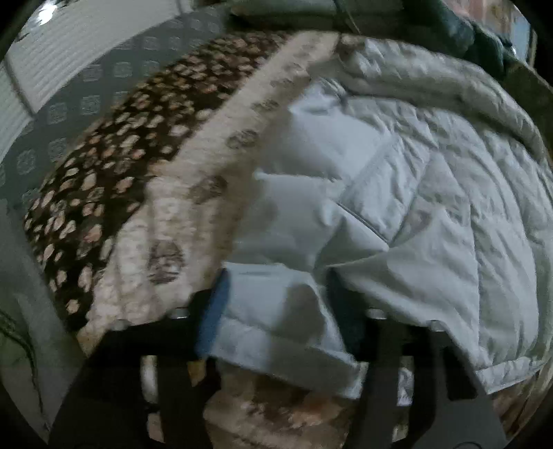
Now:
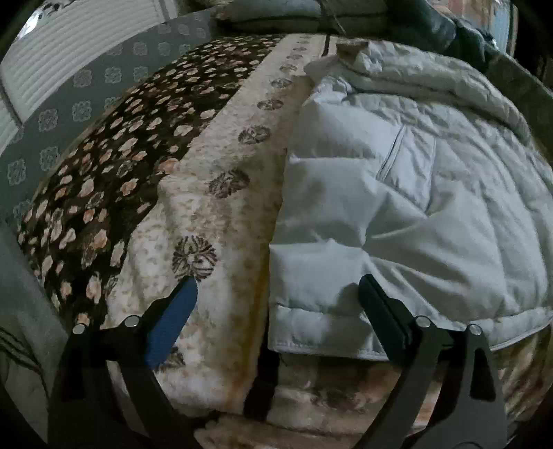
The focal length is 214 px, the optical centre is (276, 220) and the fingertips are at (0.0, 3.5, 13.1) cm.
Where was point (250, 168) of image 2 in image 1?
[230, 174]
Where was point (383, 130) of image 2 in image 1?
[363, 143]
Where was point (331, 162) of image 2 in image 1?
[291, 181]
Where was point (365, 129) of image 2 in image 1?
[337, 144]
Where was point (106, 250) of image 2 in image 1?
[99, 244]
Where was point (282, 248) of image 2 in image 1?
[232, 265]
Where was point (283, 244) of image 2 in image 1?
[232, 263]
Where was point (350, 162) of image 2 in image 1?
[310, 183]
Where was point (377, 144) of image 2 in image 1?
[347, 163]
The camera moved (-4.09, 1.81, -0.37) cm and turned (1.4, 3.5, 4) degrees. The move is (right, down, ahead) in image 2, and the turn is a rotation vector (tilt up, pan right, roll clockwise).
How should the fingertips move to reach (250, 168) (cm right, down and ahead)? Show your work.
In image 1: (230, 174)
Lens distortion: small
Corrected for the turn = (230, 174) rotated by (-1.4, -3.5, -4) degrees = (213, 183)
Disparity in x = 213 - 250 = -37 px
Pixels from centre = 213 - 276 = -63 px
Depth = (focal length * move right - pixels from centre * move ahead) / disparity = (214 * (-4.09) - (-63) * (-0.37)) / (-37) = (-875.26 - 23.31) / (-37) = -898.57 / (-37) = 24.3 cm
Right of the camera: about -3.0 cm
Down from the camera: about -6.2 cm
Offset = (right, down, depth) - fingertips = (-3.0, -6.2, 24.3) - (0.0, 3.5, 13.1) = (-3.0, -9.7, 11.2) cm
Between the fingers? no
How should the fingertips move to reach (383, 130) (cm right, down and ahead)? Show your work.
In image 1: (363, 143)
Lens distortion: too large to triangulate
Depth by eye: about 16.0 cm
Right of the camera: about 9.5 cm
Down from the camera: about -8.1 cm
Offset = (right, down, depth) - fingertips = (9.5, -8.1, 16.0) - (0.0, 3.5, 13.1) = (9.5, -11.6, 2.9) cm
Between the fingers? no
